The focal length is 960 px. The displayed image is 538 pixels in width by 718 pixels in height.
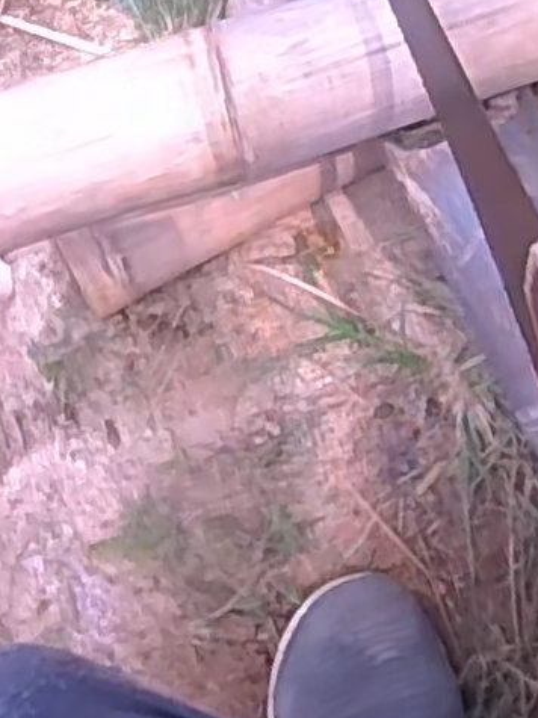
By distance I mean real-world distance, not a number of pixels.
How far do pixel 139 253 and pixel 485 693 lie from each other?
33.8 cm

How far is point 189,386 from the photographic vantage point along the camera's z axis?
646 millimetres

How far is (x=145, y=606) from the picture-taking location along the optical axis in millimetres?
620

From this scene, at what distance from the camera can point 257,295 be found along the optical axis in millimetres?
655

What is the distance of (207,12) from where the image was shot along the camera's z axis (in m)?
0.74

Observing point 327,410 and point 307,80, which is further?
point 327,410

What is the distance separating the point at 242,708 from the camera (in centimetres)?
61.2

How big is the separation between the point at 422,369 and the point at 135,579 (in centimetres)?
22.9

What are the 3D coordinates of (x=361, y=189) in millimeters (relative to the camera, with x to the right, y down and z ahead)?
(68, -124, 700)

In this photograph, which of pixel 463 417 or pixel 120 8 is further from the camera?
pixel 120 8

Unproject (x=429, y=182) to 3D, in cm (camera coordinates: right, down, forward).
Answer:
(9.5, -10.4, 56.6)

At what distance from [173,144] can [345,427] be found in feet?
0.78

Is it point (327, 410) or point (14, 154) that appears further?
point (327, 410)

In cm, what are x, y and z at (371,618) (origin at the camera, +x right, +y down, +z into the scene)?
(5.8, 15.0, 58.2)

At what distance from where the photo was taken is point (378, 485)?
63.4cm

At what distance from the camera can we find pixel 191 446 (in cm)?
63.8

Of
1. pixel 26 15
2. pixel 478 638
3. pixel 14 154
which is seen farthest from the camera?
pixel 26 15

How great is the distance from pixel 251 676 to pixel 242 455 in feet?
0.44

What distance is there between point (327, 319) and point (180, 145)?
0.21m

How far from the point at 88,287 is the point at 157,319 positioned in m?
0.06

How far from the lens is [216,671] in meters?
0.61

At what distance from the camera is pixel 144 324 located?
641 mm

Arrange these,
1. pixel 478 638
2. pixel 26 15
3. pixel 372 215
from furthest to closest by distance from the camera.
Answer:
1. pixel 26 15
2. pixel 372 215
3. pixel 478 638
